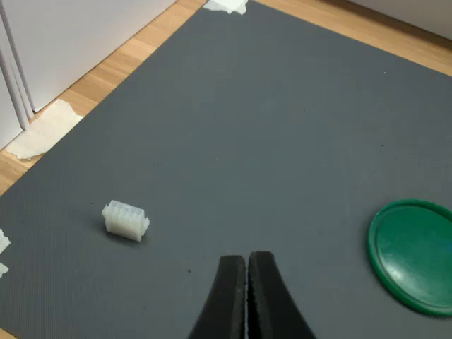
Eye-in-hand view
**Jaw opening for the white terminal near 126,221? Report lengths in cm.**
About 3.0cm across.

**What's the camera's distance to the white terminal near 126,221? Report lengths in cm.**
27.5cm from the camera.

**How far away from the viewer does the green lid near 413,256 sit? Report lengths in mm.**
I'd say 303mm.

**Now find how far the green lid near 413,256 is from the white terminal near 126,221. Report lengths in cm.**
About 19.9cm, straight-line.

